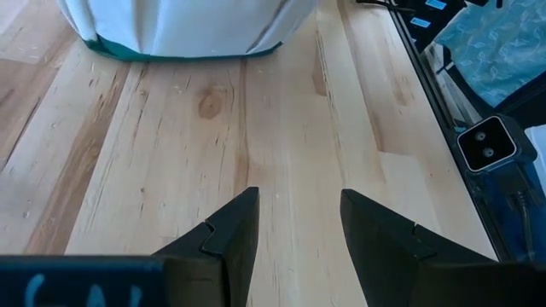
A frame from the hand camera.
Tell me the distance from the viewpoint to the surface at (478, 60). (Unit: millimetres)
1921 mm
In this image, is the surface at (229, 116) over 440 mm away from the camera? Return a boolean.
False
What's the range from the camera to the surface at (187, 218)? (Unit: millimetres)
174 mm
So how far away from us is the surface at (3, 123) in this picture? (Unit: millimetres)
171 mm
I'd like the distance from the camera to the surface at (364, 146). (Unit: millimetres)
256 mm
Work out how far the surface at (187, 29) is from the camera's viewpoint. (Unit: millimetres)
195 mm
